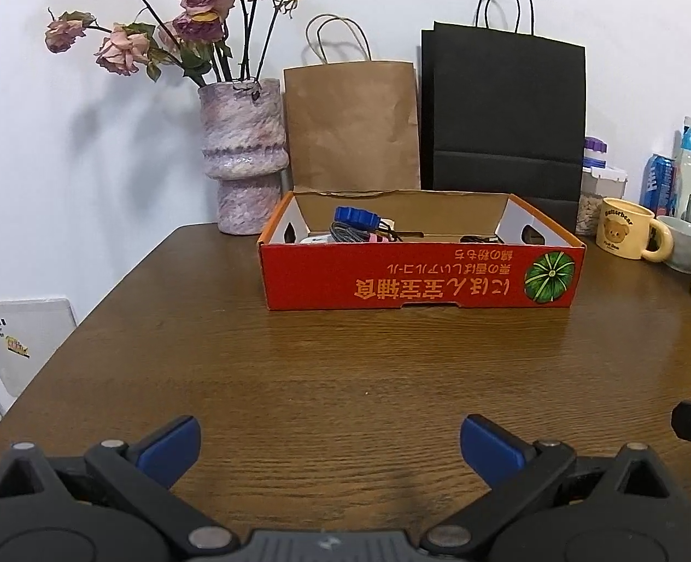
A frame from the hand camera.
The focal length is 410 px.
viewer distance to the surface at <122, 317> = 397 millimeters
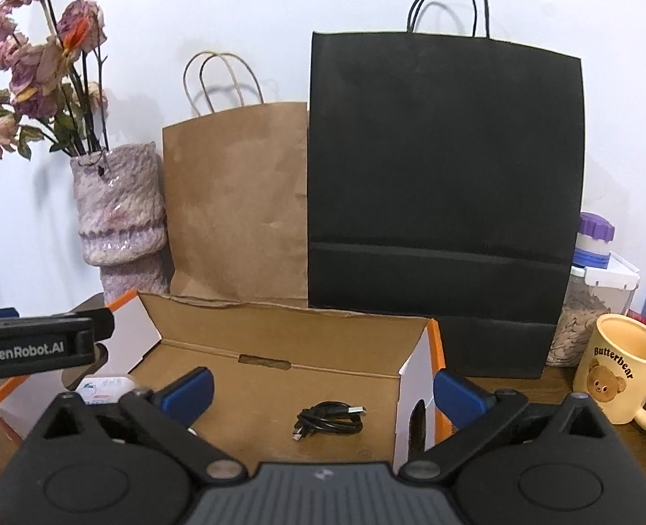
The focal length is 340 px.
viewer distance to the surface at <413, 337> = 291 millimeters
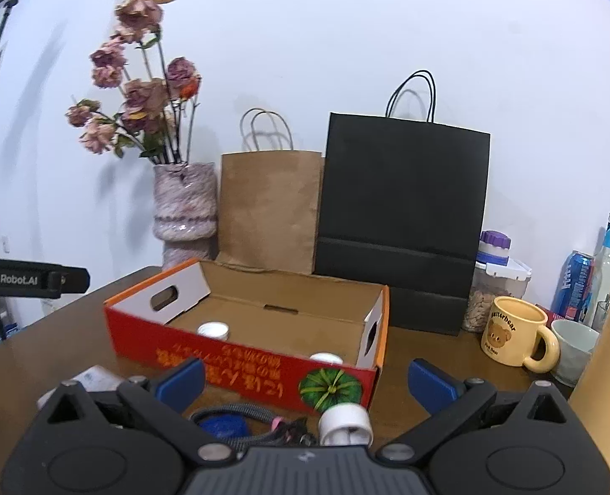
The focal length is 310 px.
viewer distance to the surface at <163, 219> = 543 millimeters
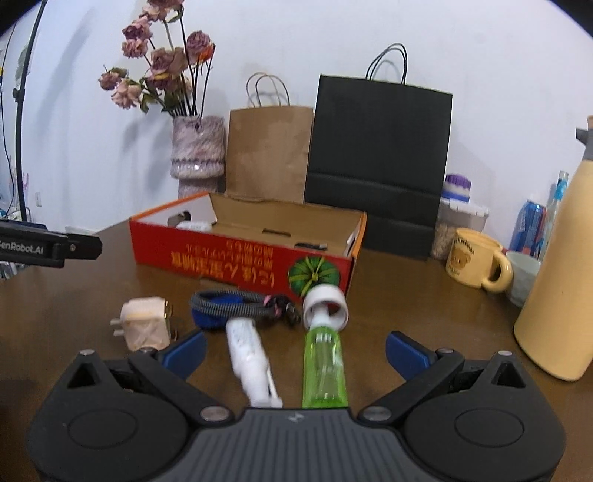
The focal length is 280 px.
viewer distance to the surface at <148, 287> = 322 millimeters
